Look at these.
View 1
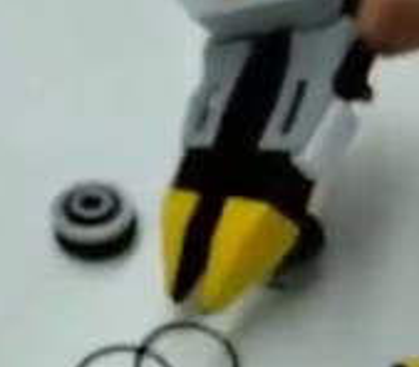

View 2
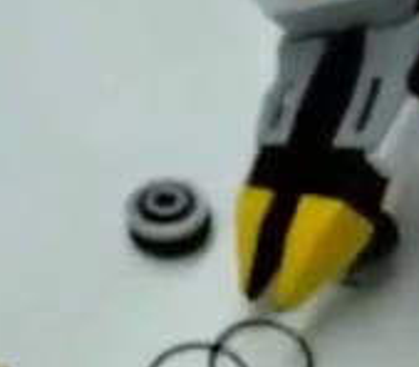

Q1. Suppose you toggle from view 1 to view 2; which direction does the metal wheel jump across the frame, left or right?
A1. right

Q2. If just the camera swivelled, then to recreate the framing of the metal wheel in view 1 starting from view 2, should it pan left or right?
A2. right

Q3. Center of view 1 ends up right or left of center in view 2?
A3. right

